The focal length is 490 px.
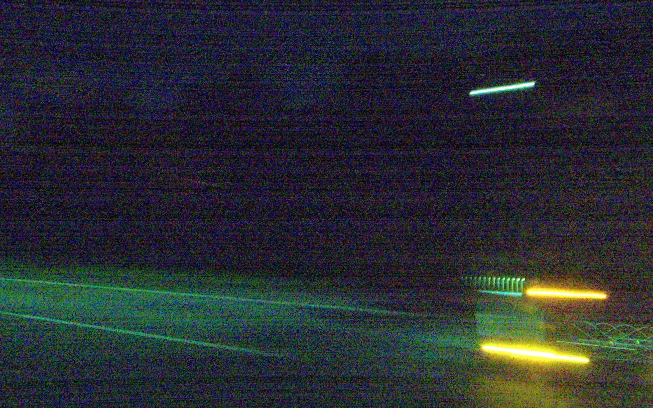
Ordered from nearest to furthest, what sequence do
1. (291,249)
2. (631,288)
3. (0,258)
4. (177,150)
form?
(631,288)
(291,249)
(0,258)
(177,150)

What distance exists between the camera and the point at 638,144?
4.80 meters

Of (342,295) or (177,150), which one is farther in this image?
(177,150)

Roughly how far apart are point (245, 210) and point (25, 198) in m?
21.2

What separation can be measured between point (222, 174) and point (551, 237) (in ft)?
72.8

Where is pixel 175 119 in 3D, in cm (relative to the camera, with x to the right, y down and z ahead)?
(-949, -507, 3043)

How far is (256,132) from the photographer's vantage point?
26.1 metres

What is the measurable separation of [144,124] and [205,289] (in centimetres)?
2202

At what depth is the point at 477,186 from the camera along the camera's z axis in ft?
55.4

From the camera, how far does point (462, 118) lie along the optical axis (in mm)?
18359

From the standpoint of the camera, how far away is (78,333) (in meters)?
7.13

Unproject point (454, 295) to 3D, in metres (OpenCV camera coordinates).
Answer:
(3.06, 2.13, 11.83)

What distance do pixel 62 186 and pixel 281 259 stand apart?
23.8 m

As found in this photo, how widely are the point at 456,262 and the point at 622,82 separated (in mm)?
7776

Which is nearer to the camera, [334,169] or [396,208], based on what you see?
[396,208]

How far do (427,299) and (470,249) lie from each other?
446 cm

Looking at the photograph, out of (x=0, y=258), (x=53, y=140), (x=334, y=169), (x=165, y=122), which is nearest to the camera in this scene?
(x=334, y=169)

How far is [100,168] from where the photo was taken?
30573 millimetres

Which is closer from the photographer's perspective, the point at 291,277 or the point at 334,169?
the point at 291,277

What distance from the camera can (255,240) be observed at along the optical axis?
1880 cm

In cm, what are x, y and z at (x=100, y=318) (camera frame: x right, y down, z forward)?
(-402, 196, 844)

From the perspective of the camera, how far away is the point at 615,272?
4.96 metres

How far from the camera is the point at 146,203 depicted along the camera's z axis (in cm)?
2742
